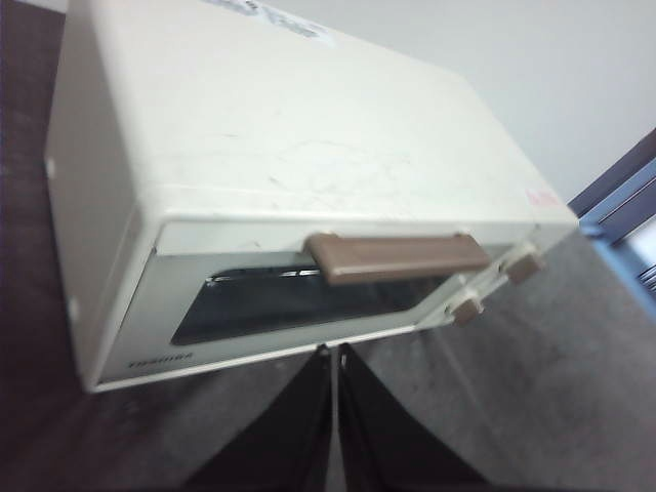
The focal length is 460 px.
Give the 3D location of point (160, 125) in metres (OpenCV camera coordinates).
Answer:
(-0.079, -0.055, 0.211)

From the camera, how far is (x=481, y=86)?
85.2cm

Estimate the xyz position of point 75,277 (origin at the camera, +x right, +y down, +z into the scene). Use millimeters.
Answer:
(-159, 19, 286)

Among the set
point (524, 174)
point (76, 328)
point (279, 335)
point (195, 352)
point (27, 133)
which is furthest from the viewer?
point (27, 133)

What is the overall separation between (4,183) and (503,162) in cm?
41.5

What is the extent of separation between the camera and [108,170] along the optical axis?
0.717ft

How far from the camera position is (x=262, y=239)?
22.7 cm

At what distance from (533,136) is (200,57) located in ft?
3.034

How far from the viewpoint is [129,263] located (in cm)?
20.8

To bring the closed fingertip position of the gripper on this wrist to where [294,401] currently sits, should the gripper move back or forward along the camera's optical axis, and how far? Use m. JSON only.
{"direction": "back", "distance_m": 0.044}

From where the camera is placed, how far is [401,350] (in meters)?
0.497

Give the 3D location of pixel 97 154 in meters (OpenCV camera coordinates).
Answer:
(-0.119, -0.046, 0.235)

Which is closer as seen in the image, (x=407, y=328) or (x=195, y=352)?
(x=195, y=352)

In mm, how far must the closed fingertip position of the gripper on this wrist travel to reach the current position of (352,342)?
343

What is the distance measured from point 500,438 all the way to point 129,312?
407 millimetres

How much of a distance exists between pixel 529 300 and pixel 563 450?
0.230m

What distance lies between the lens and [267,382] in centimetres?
39.1

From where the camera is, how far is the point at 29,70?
476 millimetres

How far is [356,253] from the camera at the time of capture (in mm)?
245

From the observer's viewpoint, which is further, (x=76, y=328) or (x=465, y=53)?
(x=465, y=53)

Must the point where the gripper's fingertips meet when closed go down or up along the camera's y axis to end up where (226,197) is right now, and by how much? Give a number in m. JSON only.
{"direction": "up", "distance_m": 0.049}

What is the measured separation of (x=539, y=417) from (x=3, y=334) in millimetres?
529

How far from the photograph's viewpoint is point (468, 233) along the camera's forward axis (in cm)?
32.5

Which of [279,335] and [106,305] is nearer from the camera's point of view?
[106,305]

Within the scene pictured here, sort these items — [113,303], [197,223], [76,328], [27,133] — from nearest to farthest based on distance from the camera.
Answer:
1. [197,223]
2. [113,303]
3. [76,328]
4. [27,133]

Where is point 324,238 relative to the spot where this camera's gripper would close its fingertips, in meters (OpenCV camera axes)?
(-0.006, -0.031, 0.108)
